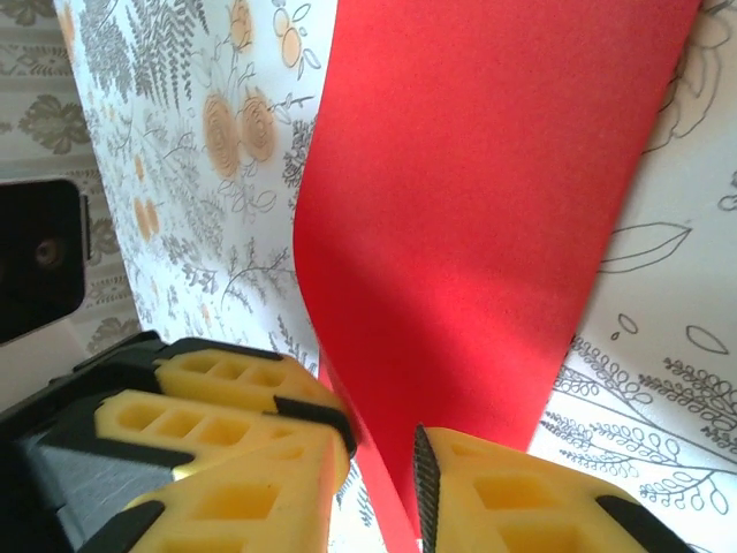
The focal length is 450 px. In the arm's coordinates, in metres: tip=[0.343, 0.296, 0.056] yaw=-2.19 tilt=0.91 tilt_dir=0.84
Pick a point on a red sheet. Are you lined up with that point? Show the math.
Red sheet: pixel (479, 141)
Spot straight below the gripper: (501, 376)
Gap right in the picture ≈ -0.011 m
Gap up in the picture ≈ 0.058 m
Picture right, in the arm's axes = (cos(yaw), sin(yaw)) = (cos(-2.19), sin(-2.19)) = (-0.580, -0.814)
Picture up, in the arm's axes = (-sin(yaw), cos(yaw)) = (0.814, -0.580)
Move = gap right × picture right + gap up × picture up = -0.011 × (-0.580, -0.814) + 0.058 × (0.814, -0.580) = (0.054, -0.025) m
Target = tip + move = (0.343, 0.296) + (0.054, -0.025) = (0.397, 0.271) m
Distance to move = √(0.054² + (-0.025)²) = 0.060 m
Lined up (within 0.02 m)? 0.060 ≥ 0.02, so no
